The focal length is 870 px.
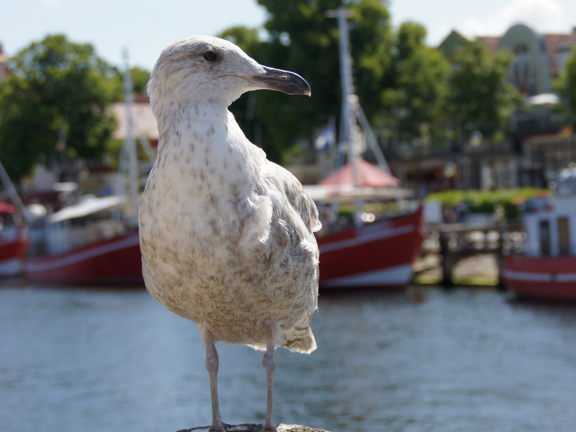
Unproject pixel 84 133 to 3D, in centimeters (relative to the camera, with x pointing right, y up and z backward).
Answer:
(-1381, 561, -5893)

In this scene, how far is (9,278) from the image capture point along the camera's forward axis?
51.6 metres

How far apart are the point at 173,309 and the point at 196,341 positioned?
2242 cm

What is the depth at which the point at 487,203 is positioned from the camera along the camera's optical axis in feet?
136

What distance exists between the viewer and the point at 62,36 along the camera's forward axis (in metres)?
59.3

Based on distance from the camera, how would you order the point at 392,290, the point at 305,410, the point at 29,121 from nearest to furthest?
1. the point at 305,410
2. the point at 392,290
3. the point at 29,121

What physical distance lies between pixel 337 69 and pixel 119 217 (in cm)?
1426

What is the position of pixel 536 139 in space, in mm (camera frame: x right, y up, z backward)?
(16124, 4956, -56175)

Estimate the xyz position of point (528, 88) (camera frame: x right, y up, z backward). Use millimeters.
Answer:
(16527, 8792, -59483)

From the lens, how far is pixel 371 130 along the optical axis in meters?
50.2

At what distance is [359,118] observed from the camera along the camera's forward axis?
47.3 m

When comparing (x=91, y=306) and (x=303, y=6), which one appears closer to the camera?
(x=91, y=306)

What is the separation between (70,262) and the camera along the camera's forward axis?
43.9 m

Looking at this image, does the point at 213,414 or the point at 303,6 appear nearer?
the point at 213,414

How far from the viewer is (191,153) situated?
3464mm

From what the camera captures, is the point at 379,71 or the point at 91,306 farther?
the point at 379,71

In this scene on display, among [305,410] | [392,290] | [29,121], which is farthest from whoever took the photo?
[29,121]

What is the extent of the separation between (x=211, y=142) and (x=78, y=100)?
187 ft

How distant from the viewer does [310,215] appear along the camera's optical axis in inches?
171

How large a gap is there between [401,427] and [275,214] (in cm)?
1324

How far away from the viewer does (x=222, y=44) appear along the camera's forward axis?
3637 mm

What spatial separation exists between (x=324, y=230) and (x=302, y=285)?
31.4m

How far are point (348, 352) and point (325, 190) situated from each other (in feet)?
47.4
